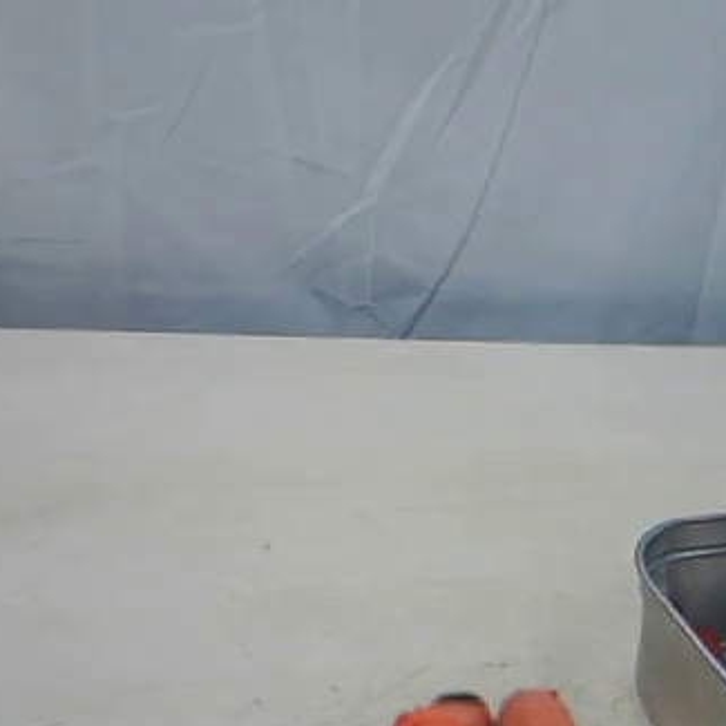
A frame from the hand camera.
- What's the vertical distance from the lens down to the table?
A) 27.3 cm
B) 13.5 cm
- A
